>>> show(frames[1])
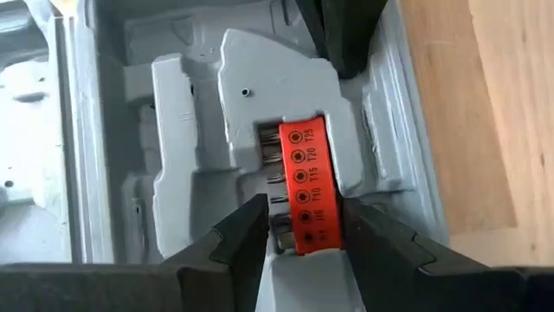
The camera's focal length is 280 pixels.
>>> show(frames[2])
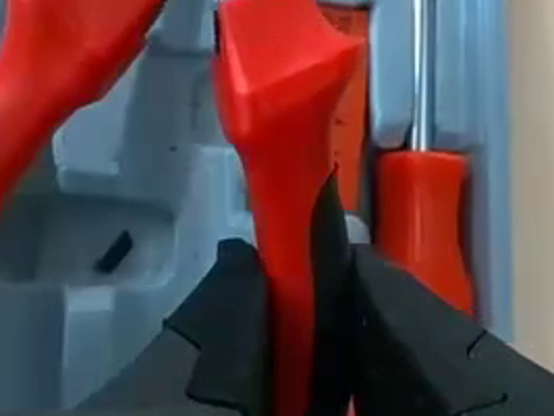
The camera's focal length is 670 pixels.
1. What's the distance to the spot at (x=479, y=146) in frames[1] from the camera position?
11.9 centimetres.
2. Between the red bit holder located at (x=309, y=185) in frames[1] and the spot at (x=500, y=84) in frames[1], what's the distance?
9.7 centimetres.
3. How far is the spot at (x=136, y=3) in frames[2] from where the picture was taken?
8.3 centimetres.
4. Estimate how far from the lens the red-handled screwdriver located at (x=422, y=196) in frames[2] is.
15.4 centimetres.
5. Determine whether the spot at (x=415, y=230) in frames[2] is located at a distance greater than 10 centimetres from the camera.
Yep.
